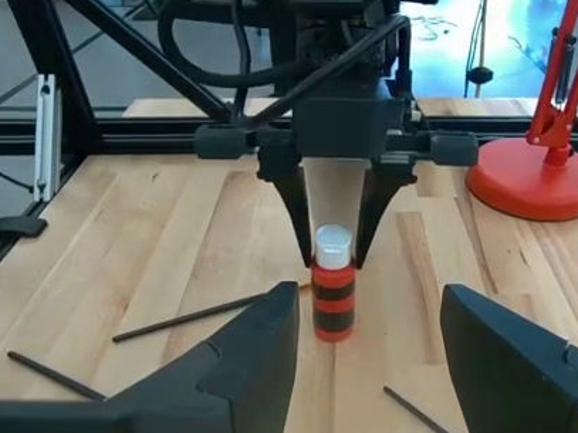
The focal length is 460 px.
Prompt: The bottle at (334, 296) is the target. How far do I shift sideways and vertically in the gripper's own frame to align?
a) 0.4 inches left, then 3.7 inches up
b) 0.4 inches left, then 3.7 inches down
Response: b

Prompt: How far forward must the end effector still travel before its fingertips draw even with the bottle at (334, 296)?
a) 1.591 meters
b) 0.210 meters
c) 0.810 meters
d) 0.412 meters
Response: b

